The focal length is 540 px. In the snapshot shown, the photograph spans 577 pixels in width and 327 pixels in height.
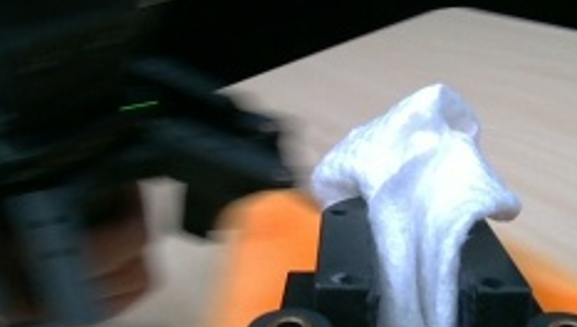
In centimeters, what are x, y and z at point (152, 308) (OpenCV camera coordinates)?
(-7.6, 8.2, 30.6)

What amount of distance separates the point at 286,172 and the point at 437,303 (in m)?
0.100

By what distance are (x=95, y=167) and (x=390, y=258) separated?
0.113 metres

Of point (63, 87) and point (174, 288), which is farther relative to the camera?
point (174, 288)

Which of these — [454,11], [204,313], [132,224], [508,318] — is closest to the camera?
[508,318]

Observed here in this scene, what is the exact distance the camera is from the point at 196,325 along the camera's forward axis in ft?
0.945

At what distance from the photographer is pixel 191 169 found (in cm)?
17.1

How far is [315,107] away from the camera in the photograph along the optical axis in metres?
0.500

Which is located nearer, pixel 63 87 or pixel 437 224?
pixel 437 224

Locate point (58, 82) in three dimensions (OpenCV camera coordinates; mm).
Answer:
(-63, -22, 157)

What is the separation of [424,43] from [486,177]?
1.799 ft

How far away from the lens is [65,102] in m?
0.163

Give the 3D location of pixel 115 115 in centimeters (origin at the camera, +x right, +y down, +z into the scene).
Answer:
(-5.2, -1.4, 17.2)

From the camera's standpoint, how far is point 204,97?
0.606ft

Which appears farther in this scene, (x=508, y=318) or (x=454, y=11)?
(x=454, y=11)

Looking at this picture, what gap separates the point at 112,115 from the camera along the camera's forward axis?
17.1 cm

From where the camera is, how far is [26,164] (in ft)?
0.494

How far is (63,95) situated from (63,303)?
6.2 cm

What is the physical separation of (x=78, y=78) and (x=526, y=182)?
0.943 ft

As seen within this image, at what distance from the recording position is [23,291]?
150mm

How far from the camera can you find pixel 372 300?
0.239 ft

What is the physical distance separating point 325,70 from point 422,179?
1.645 feet

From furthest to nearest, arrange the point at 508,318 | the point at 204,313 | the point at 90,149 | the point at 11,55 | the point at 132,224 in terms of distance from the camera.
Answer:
the point at 204,313, the point at 132,224, the point at 90,149, the point at 11,55, the point at 508,318
